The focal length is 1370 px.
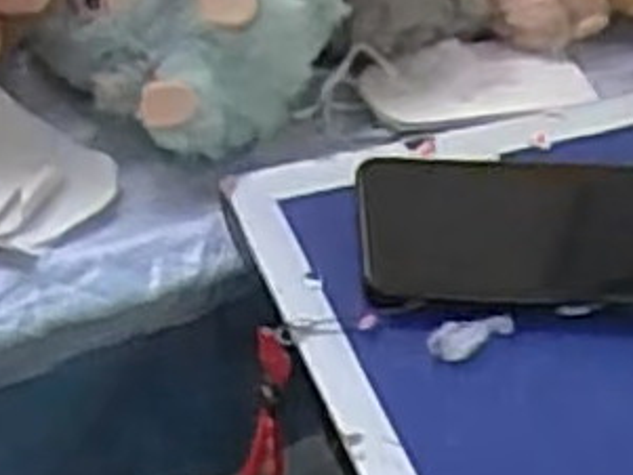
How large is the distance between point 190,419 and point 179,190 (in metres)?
0.11

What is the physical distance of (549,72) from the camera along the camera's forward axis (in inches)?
26.85

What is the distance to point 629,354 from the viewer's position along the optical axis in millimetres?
541

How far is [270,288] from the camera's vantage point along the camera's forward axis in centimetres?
54.8

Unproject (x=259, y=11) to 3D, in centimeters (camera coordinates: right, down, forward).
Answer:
(-2.5, -9.9, 60.2)

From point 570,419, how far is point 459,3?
0.837 feet

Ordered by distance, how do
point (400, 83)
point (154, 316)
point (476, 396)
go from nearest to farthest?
point (476, 396)
point (154, 316)
point (400, 83)

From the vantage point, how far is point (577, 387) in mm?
528

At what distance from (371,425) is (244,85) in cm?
18.2

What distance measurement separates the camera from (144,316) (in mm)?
582

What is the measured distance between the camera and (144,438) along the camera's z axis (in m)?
0.63

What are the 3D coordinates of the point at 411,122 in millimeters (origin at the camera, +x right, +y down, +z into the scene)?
(44, -54, 650)

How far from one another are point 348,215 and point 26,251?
0.452 feet

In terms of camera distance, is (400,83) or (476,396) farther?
(400,83)

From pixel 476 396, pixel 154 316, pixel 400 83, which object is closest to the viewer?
pixel 476 396

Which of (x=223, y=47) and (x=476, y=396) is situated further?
(x=223, y=47)

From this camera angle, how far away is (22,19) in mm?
644

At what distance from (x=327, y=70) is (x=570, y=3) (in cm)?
14.3

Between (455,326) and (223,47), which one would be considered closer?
(455,326)

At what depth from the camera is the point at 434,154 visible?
0.61 meters

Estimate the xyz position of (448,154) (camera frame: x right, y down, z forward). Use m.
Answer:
(0.058, -0.036, 0.606)

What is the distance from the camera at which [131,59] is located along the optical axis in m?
0.63

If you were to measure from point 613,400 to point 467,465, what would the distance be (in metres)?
0.06
